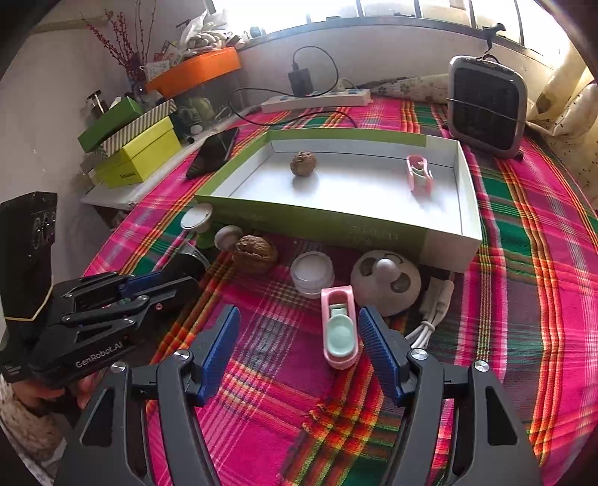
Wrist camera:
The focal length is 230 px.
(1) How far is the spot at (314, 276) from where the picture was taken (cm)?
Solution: Looks like 14.0 centimeters.
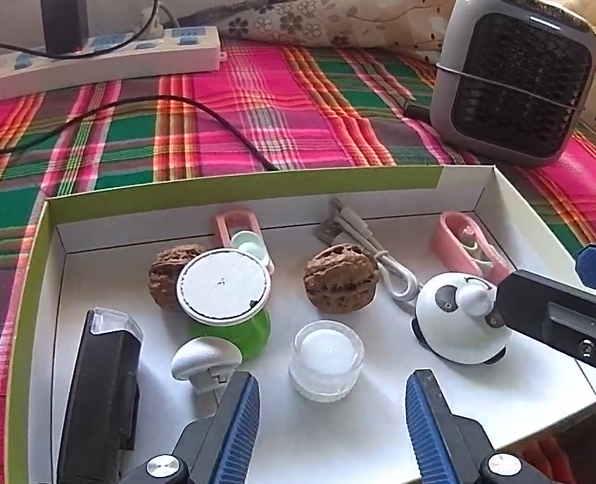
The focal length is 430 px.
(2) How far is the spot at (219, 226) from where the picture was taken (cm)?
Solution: Looks like 19.0 centimeters.
